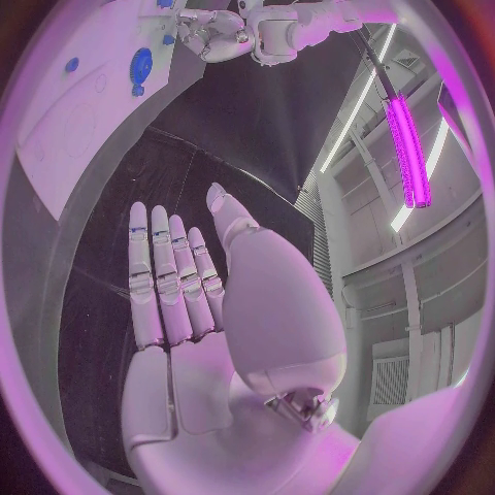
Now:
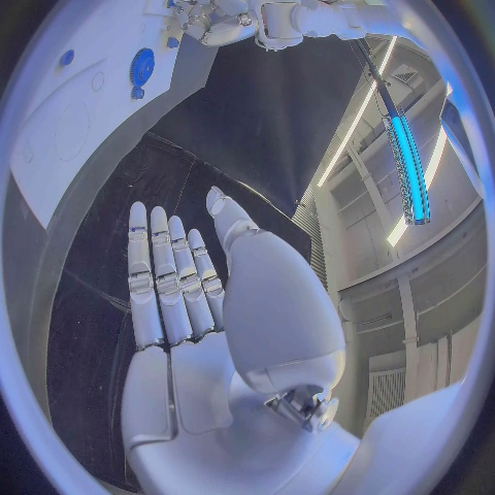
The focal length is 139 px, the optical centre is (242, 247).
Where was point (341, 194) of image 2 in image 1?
[345, 179]
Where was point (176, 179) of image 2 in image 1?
[178, 171]
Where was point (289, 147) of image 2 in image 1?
[289, 134]
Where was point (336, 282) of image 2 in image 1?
[340, 268]
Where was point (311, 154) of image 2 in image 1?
[313, 139]
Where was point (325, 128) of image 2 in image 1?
[326, 113]
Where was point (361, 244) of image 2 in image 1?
[365, 231]
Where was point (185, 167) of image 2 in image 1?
[186, 158]
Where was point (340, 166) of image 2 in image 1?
[343, 151]
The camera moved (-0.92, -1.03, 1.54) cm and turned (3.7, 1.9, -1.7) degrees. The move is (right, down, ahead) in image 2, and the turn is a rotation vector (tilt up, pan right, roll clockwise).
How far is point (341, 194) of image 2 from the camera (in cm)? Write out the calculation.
Same point in image 1: (345, 179)
Lens distortion: too large to triangulate
Depth by eye ≈ 246.5 cm
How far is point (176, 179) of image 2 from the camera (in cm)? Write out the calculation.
Same point in image 1: (178, 171)
Lens distortion: too large to triangulate
Depth by eye ≈ 76.9 cm
